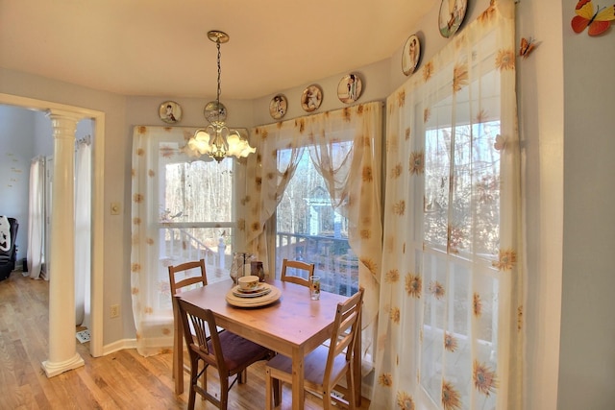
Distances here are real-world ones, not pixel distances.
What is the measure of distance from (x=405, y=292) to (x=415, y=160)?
2.43ft

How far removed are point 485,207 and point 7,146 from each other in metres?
7.24

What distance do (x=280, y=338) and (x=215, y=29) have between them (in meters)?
1.71

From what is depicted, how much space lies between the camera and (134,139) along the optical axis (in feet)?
8.40

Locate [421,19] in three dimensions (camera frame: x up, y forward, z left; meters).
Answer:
(1.00, 1.50, -0.62)

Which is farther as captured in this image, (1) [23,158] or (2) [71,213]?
(1) [23,158]

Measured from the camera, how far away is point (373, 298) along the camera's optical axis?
197 cm

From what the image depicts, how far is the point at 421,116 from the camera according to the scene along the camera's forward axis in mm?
1494

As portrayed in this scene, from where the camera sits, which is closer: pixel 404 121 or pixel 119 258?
pixel 404 121

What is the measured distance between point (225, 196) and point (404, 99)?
1891mm

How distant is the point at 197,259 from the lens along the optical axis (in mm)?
2777

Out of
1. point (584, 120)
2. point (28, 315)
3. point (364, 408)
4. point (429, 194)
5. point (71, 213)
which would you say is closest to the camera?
point (584, 120)

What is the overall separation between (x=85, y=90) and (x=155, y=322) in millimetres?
2138

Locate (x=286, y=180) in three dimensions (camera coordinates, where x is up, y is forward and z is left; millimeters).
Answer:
(215, 2490, 185)

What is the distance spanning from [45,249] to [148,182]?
11.5 feet

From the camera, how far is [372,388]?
198cm

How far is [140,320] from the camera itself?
2574 mm

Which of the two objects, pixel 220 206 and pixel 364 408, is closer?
pixel 364 408

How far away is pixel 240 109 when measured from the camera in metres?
2.78

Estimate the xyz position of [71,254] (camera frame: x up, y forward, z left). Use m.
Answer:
(-0.42, 2.32, 1.96)

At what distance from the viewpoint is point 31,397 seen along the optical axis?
1.93m

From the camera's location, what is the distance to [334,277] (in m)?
2.31

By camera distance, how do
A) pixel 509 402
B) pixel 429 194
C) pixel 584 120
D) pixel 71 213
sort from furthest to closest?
pixel 71 213, pixel 429 194, pixel 509 402, pixel 584 120
